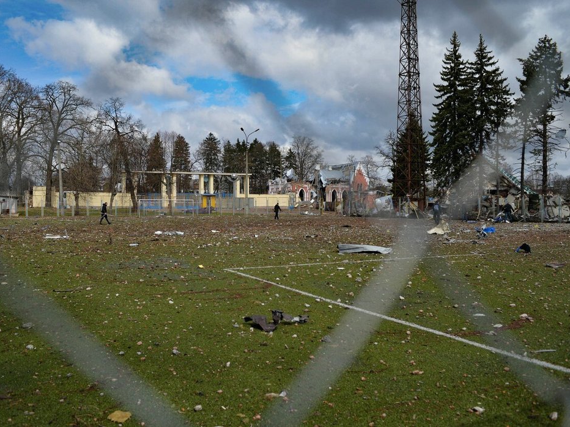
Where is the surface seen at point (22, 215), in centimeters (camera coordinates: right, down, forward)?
(-2160, 15, 3567)

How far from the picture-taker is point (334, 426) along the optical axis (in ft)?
9.57

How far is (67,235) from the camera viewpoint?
53.2 feet

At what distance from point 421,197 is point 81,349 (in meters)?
35.4

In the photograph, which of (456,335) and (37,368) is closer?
(37,368)

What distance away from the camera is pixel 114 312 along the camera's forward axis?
561 cm

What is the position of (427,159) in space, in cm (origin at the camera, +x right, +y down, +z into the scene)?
(1444, -547, 4542)

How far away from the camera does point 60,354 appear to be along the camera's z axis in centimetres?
410

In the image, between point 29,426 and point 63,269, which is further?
point 63,269

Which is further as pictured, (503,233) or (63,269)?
(503,233)

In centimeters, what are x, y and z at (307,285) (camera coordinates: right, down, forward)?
(39, 124, 758)

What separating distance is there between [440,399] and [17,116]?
3488 centimetres

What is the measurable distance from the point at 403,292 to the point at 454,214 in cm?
2465

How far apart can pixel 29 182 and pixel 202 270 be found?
188ft

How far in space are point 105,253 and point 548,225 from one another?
21.1 m

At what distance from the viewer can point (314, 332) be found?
16.4ft

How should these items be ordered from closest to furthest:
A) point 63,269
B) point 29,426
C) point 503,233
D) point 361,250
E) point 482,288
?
point 29,426 → point 482,288 → point 63,269 → point 361,250 → point 503,233

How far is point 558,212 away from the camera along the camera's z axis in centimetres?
2571

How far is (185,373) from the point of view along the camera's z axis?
147 inches

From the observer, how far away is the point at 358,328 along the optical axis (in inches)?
204

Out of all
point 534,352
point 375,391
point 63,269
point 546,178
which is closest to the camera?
point 375,391

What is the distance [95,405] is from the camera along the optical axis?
3103mm

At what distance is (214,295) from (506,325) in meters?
3.95
